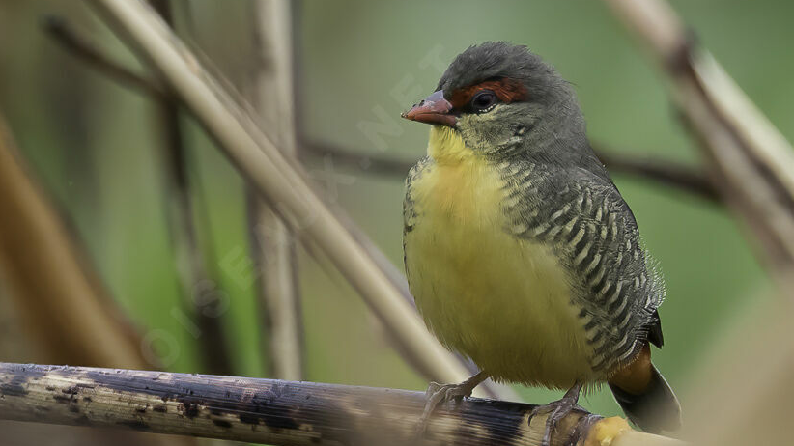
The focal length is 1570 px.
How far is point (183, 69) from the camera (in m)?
0.296
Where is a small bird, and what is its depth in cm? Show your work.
Pixel: (530, 241)
Opposite edges: (456, 60), (642, 428)
Apparent size = sqrt((642 - 456)**2 + (428 - 60)**2) = 412 px
True size ~ 7.3 cm
Depth = focal length * true size / apparent size = 1570 * 7.3 / 412 = 27.8 cm
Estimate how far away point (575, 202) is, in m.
0.274
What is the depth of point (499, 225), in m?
0.267
